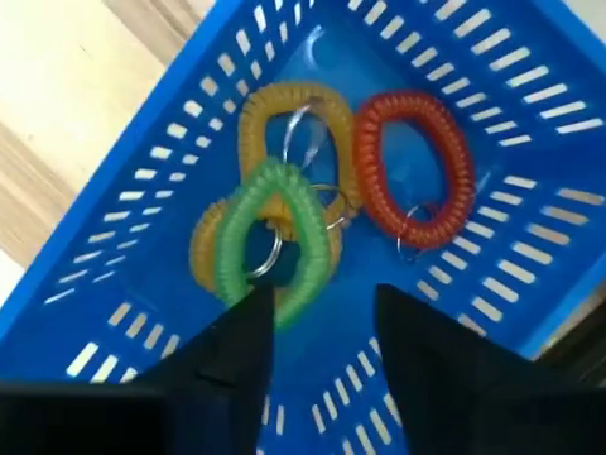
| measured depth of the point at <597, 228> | 0.112 m |
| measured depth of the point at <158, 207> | 0.139 m |
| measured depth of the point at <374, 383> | 0.145 m |
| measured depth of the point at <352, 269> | 0.157 m |
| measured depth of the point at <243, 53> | 0.106 m |
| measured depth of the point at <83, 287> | 0.121 m |
